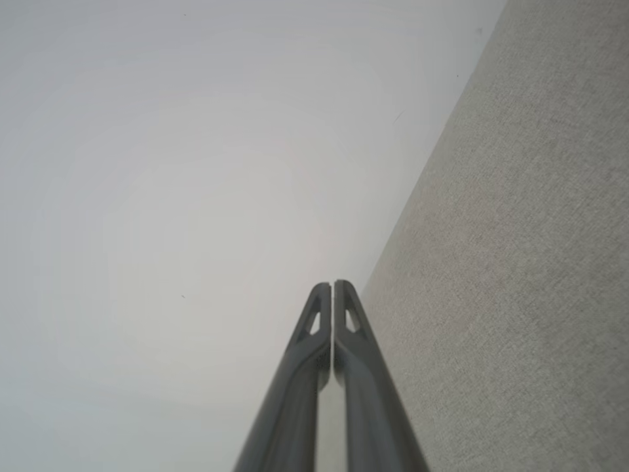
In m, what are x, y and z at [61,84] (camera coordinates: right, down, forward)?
(-0.391, -0.234, 0.501)

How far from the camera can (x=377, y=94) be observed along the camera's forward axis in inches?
20.73

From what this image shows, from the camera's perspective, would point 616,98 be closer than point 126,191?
Yes

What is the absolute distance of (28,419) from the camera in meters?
0.835

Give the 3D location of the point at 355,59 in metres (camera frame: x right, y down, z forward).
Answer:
(0.064, -0.275, 0.502)

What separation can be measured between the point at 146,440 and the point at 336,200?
33.39 inches

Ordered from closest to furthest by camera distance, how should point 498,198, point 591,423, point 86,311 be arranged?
point 591,423 < point 498,198 < point 86,311

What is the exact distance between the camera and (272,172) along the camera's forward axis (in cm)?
58.8

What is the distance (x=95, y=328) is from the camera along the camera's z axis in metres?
0.743

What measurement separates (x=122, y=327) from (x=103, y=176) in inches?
14.23

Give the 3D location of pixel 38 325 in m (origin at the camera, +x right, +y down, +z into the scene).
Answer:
(-0.614, 0.199, 0.727)

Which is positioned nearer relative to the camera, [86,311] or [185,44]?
[185,44]

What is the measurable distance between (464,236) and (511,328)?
0.284 ft

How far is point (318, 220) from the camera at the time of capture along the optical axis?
635 mm

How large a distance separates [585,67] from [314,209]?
1.545 ft

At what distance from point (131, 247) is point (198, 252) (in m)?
0.128

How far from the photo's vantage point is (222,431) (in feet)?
2.992

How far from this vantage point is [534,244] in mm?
188

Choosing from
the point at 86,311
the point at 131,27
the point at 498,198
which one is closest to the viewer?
the point at 498,198

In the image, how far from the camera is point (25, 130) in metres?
0.532

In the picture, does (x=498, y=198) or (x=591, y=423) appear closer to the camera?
(x=591, y=423)

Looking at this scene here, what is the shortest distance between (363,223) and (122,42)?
1.612ft

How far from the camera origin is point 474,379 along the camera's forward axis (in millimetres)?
208
